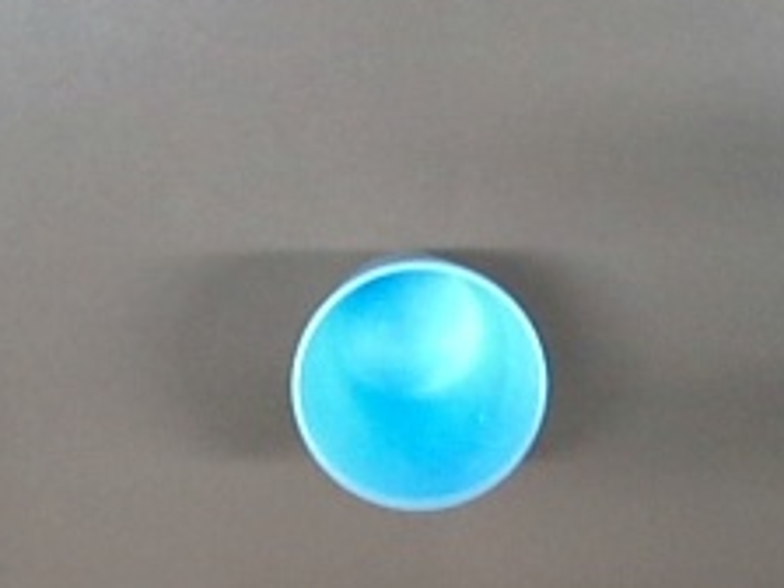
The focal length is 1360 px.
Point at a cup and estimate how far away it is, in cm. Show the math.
Location: (421, 365)
Edges: (292, 383), (544, 383)
Size in pixels = 544 - 292 = 252 px
Physical size ≈ 8.2 cm
Depth = focal length × physical size / size in pixels = 1360 × 8.2 / 252 = 44.3 cm
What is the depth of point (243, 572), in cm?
51.8
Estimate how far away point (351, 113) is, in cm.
47.3
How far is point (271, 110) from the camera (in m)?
0.475
